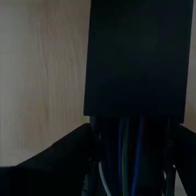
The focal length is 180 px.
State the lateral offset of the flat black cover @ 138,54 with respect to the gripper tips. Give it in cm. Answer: right 0.2
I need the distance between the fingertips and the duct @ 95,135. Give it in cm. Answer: 2.3
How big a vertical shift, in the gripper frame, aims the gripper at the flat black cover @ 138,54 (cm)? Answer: up 4.6
